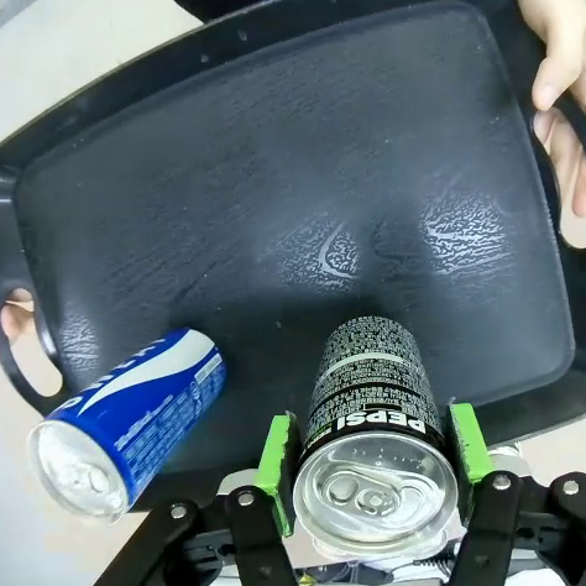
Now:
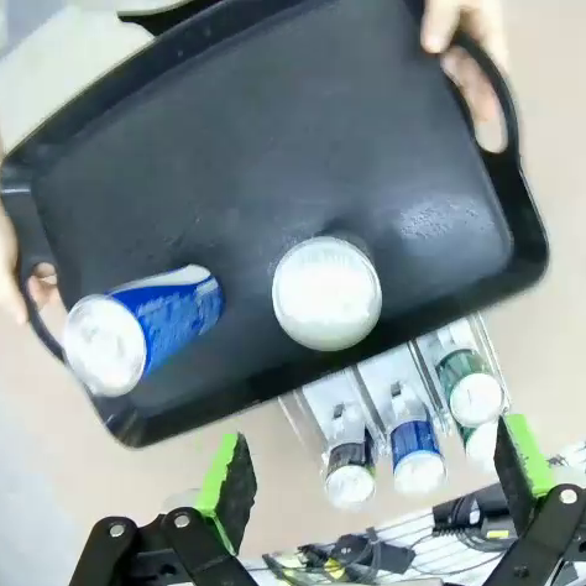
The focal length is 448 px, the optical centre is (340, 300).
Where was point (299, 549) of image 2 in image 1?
hidden
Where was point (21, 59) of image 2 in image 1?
[32, 15]
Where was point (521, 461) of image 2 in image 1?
on the gripper
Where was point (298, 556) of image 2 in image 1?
hidden
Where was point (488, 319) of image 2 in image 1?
hidden
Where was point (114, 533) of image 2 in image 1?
on the gripper
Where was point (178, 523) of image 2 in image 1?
on the gripper
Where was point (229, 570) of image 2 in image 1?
on the gripper
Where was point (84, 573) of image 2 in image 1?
on the gripper
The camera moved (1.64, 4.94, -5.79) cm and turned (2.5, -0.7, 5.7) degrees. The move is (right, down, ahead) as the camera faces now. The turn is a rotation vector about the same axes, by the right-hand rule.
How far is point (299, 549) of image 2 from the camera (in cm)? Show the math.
Same point in image 1: hidden, so can't triangulate
Depth ≈ 74.5 cm
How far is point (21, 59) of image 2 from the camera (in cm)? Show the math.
Same point in image 1: (32, 15)
Lens distortion: too large to triangulate
Depth ≈ 130.0 cm
